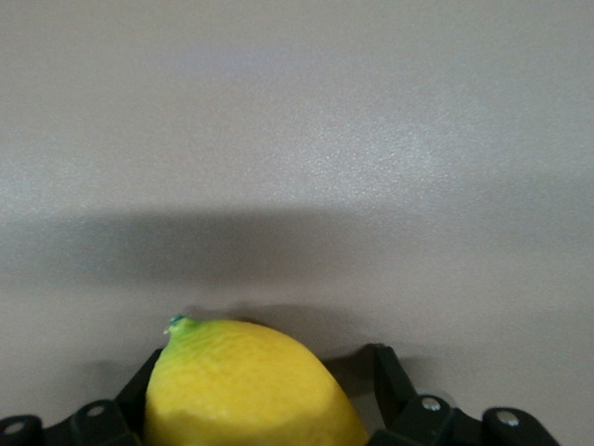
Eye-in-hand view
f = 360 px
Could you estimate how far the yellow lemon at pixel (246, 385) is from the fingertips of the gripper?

2.2 inches.

